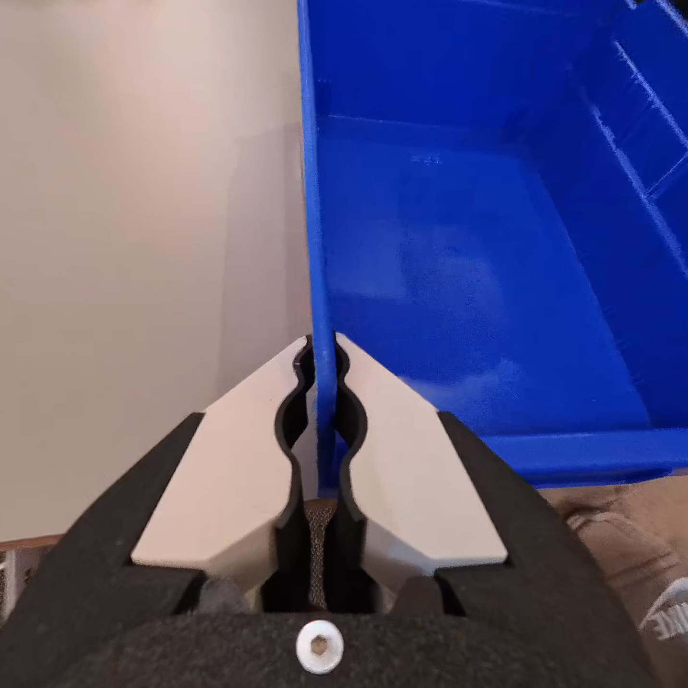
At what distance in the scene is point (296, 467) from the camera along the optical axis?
0.256 ft

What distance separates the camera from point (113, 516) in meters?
0.066

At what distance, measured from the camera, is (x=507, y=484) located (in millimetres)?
77

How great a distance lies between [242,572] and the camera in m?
0.062

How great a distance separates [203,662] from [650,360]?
26.1 cm

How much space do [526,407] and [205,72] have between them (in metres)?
0.344

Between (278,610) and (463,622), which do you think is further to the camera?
(278,610)

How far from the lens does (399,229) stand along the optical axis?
0.263 metres

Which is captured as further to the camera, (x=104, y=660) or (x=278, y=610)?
(x=278, y=610)

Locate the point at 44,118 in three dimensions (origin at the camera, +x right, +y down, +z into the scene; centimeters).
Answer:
(-20.4, -15.0, 26.7)

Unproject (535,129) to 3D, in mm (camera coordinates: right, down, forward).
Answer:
(147, -162, 324)

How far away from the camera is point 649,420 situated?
0.715 ft

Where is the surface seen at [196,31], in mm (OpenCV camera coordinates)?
(-127, -263, 350)

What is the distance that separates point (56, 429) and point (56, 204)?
14.5 cm

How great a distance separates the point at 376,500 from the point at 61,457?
6.31 inches

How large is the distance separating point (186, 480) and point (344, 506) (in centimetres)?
3.2

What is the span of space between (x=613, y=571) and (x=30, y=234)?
41.3 cm

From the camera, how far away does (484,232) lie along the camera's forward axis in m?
0.276

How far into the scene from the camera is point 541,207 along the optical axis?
0.297 metres

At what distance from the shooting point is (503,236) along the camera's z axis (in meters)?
0.277
